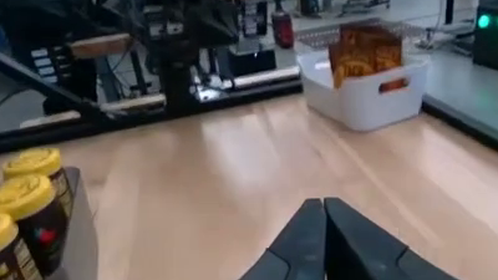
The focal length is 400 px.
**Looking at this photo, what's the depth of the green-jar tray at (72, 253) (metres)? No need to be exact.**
0.31 metres.

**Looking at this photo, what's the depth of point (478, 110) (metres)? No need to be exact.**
2.81 metres.

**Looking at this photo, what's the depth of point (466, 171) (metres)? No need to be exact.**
0.44 metres.

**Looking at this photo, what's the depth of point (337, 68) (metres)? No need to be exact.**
0.60 metres.

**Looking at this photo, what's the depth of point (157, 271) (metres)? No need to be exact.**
0.38 metres.

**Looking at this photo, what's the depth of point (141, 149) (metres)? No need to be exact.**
0.65 metres.

